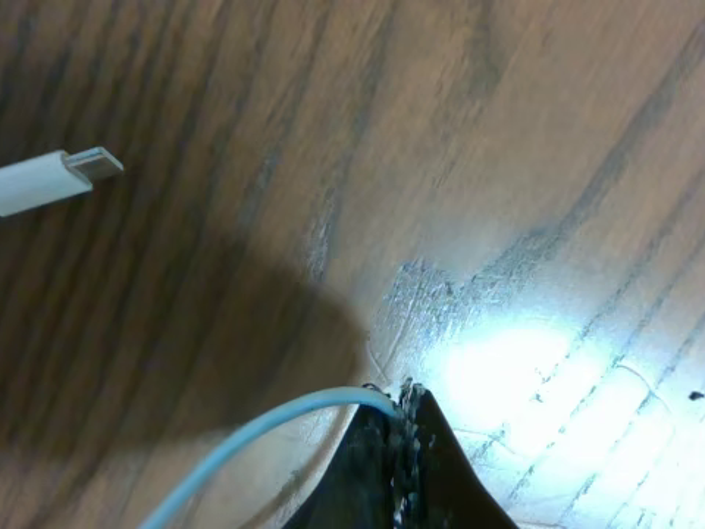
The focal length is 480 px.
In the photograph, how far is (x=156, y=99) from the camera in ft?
0.32

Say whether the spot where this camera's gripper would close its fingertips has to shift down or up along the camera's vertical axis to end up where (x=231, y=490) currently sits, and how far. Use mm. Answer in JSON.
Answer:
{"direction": "down", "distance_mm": 18}

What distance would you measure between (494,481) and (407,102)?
0.10 meters

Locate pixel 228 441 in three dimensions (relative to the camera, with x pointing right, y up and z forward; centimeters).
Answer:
(-2.8, -4.0, 11.0)

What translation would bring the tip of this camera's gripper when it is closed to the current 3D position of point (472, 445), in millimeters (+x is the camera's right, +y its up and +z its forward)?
(23, -12, 25)

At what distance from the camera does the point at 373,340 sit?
0.11 meters

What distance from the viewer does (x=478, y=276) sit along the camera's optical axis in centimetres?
11.2

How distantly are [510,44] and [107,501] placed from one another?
136 millimetres

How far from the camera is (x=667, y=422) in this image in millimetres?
127

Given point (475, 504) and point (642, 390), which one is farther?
point (642, 390)

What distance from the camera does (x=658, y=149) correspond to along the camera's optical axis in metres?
0.11

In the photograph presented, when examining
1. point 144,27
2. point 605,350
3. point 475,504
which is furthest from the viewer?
point 605,350

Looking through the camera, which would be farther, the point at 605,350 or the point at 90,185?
the point at 605,350

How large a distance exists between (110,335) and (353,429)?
0.187 feet

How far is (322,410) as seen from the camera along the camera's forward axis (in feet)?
0.37

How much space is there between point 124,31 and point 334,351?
0.08 metres

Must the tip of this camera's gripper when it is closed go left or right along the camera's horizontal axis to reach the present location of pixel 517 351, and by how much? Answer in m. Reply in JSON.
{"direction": "right", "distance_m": 0.034}

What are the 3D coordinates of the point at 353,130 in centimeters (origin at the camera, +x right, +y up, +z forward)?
(0.0, 2.9, 10.3)

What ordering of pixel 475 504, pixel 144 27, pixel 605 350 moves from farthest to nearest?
pixel 605 350
pixel 144 27
pixel 475 504

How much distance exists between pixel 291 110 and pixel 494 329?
0.07 metres

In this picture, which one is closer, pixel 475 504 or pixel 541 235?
pixel 475 504

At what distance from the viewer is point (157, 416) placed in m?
0.11

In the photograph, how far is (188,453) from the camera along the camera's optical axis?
110mm

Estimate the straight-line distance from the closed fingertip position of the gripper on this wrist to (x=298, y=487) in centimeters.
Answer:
3.4

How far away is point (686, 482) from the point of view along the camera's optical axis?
5.17 inches

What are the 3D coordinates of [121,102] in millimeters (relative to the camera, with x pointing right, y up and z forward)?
(-45, 32, 97)

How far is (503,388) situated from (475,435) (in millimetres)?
14
